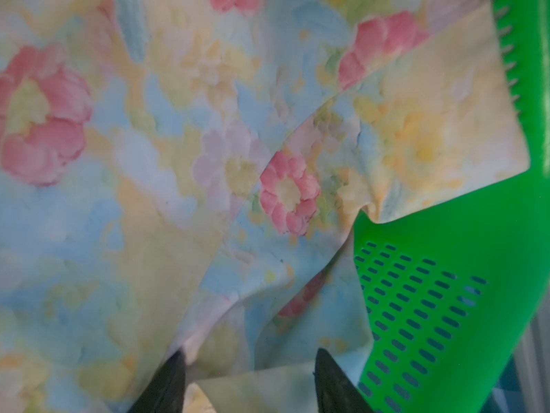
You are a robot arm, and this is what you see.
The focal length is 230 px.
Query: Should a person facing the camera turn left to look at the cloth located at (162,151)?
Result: No
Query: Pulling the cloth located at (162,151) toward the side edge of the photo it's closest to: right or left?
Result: Left
